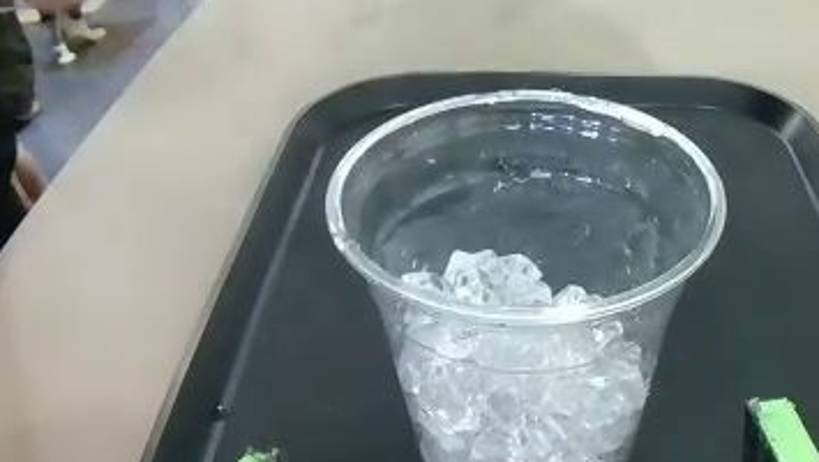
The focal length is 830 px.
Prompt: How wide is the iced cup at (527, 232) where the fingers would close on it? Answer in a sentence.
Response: For the iced cup at (527, 232), the width is 8.2 cm.

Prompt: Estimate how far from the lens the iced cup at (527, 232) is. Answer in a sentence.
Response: From the lens, the iced cup at (527, 232) is about 24.3 cm away.

